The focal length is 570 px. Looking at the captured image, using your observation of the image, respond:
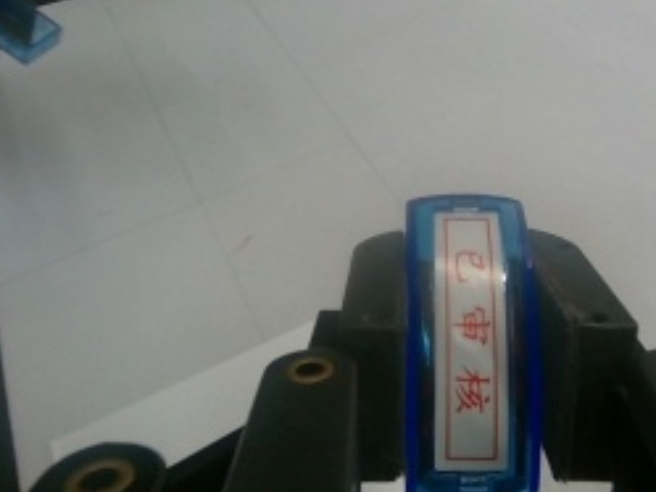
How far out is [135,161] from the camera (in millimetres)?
349

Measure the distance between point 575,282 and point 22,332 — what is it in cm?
27.6

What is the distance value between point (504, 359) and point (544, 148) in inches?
10.18

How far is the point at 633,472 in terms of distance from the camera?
0.220 feet

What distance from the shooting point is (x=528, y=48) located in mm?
364

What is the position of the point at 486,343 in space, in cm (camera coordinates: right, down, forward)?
(2.3, 1.4, 8.2)

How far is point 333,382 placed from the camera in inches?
2.69

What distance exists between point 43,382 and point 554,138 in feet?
0.936

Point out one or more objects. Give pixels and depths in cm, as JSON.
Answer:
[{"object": "blue stamp", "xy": [472, 348], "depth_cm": 8.2}]

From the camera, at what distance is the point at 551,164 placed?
303 millimetres

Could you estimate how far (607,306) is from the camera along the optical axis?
2.89 inches

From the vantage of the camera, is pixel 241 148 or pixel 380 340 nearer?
pixel 380 340

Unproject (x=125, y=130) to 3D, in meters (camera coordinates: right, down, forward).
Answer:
(-0.121, -0.070, 0.367)

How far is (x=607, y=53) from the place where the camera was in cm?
35.2

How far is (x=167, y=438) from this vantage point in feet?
0.806

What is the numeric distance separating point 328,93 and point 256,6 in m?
0.118

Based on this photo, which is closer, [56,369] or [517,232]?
[517,232]

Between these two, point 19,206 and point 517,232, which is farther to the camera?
point 19,206
